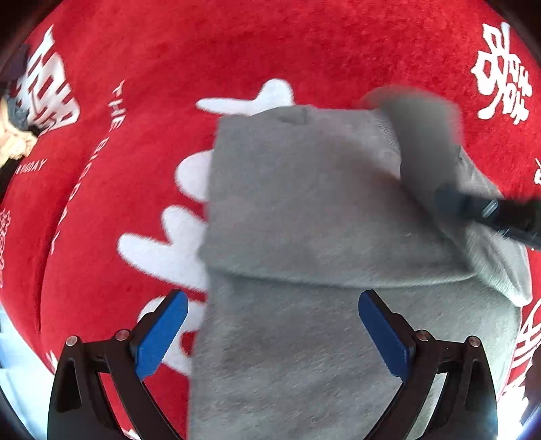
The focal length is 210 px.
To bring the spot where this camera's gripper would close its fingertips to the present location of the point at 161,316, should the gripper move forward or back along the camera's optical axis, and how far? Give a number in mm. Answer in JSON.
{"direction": "back", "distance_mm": 52}

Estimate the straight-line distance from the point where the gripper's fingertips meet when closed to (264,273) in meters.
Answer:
0.009

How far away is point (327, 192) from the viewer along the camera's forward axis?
157 mm

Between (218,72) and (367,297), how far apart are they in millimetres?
279

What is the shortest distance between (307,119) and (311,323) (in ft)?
0.618

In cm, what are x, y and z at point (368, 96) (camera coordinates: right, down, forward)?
(12.0, -16.6, 20.2)

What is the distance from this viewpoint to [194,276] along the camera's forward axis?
137 millimetres

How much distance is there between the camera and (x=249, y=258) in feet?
0.454

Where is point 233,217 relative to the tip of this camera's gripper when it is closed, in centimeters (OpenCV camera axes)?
(-2.8, -4.3, 1.8)

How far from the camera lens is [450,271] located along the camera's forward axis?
13.3cm

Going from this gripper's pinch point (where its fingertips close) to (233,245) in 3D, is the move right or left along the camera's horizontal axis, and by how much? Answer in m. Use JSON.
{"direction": "left", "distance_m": 0.026}

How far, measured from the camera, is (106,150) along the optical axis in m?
0.214

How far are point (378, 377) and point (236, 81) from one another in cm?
33.3

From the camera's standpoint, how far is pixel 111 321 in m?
0.127

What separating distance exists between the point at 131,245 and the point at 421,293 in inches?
9.63

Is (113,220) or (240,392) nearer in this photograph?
(240,392)

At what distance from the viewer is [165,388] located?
11.1 centimetres

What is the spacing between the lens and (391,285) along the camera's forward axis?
133 mm

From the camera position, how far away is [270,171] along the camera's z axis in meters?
0.165

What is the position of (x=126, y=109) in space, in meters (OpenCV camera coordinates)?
(-0.235, -0.194, 0.235)

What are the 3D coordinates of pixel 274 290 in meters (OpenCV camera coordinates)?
(0.001, 0.040, 0.134)

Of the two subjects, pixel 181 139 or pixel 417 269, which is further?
pixel 181 139

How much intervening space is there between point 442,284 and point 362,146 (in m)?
0.153

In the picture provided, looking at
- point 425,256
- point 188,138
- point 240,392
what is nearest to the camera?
point 240,392

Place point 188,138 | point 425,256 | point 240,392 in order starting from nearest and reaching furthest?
point 240,392
point 425,256
point 188,138

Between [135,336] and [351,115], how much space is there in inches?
10.42
